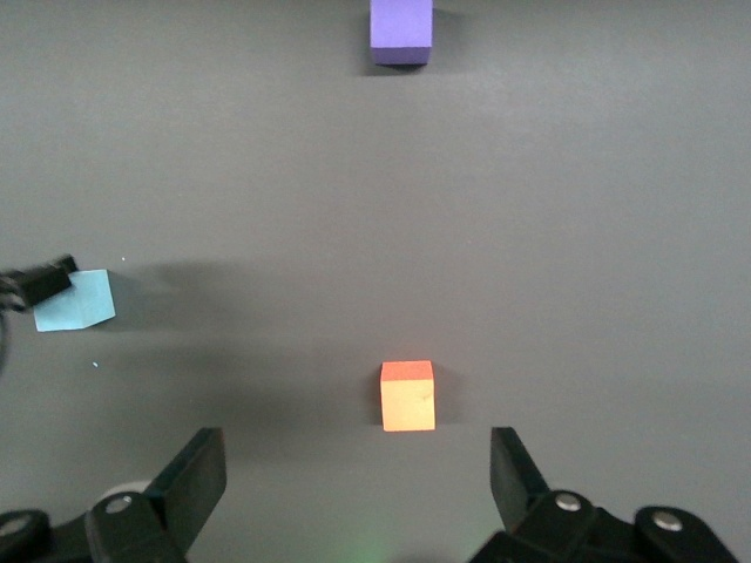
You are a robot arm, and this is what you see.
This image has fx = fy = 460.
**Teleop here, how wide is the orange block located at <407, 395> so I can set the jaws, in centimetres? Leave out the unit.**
6.3

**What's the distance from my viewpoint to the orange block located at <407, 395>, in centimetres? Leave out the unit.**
52.8

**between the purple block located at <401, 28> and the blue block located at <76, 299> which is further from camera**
blue block

